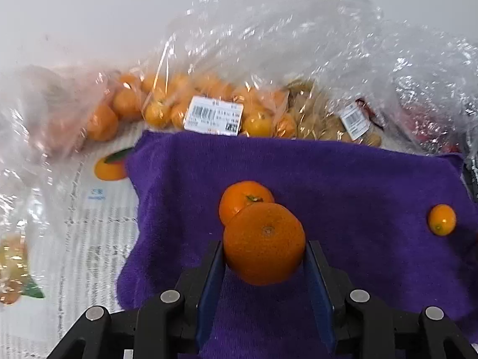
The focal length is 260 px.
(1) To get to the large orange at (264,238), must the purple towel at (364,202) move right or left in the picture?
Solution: left
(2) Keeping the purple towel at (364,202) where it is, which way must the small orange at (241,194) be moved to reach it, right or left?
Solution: right
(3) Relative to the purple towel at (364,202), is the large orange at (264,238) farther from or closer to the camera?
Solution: closer
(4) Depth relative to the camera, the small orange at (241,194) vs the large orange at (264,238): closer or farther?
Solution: farther
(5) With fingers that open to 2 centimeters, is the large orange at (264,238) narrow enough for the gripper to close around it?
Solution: no
